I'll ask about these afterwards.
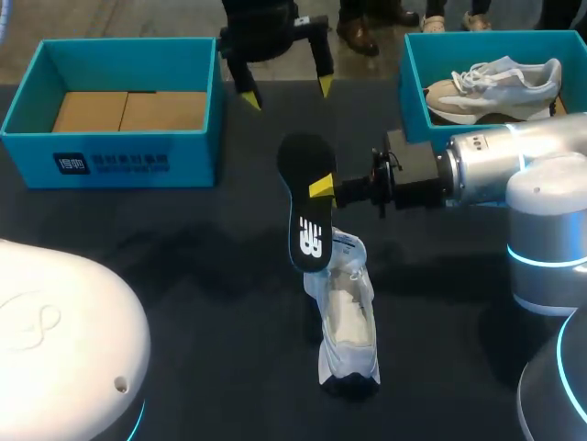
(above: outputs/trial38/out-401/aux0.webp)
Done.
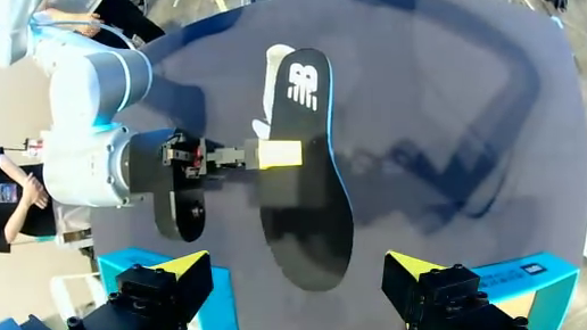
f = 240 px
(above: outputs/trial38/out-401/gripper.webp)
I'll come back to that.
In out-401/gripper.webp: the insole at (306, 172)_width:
73 millimetres
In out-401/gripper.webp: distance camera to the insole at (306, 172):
220 millimetres
